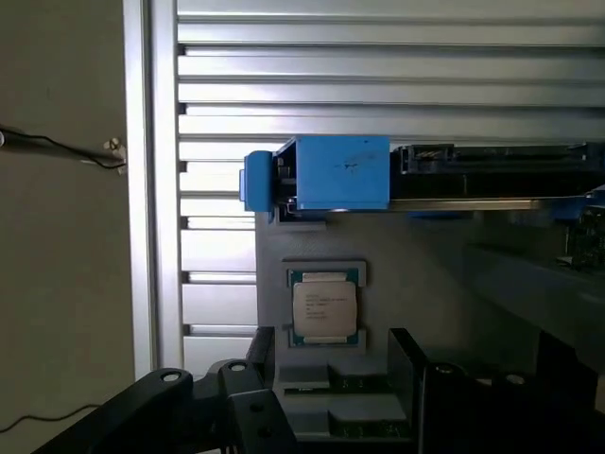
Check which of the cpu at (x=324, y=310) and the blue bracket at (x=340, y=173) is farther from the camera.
The cpu.
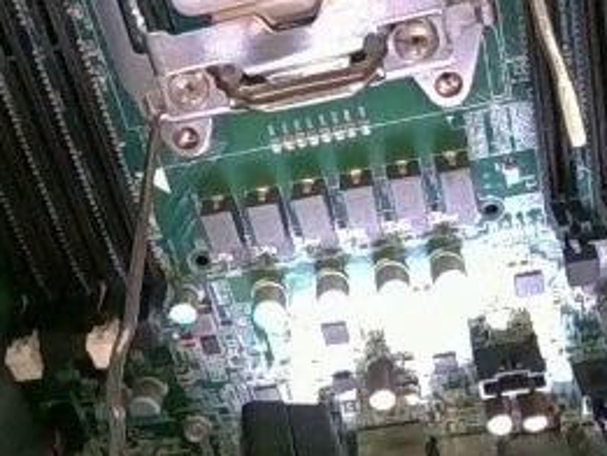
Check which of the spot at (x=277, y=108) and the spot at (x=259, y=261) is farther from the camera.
The spot at (x=259, y=261).
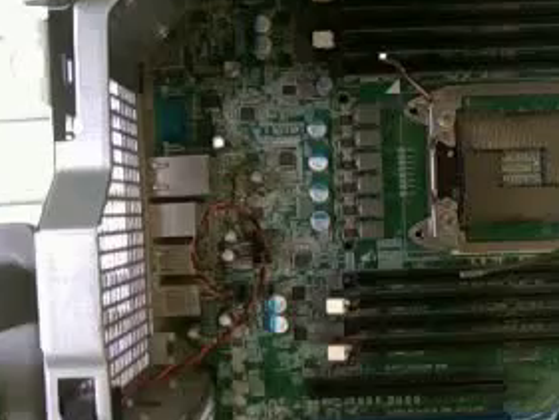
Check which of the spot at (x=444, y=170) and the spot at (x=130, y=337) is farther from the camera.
The spot at (x=444, y=170).
